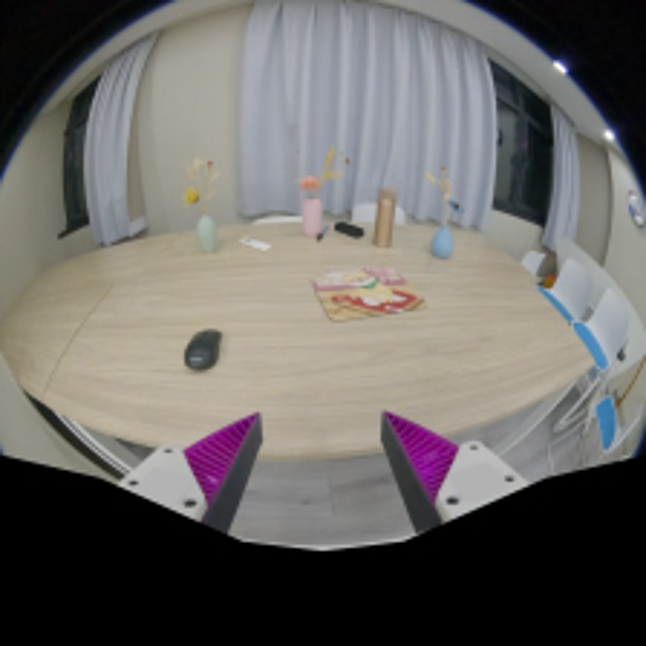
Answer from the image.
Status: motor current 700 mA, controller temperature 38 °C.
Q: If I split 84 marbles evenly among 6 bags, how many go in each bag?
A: Each bag gets 14 marbles.
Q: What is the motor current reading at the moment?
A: The motor current is 700 mA.
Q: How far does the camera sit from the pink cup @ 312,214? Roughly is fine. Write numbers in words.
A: Eight hundred fifty millimetres.
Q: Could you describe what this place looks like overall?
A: It looks like a meeting room with a large light-wood table, pale curtains and white chairs with blue seats along the right side. On the table are a dark computer mouse, a colourful illustrated mat, a tan cylinder and three small vases of flowers. Two gripper fingers with purple inner pads reach in from the bottom.
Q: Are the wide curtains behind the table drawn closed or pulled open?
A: Drawn closed
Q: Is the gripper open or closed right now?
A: Open
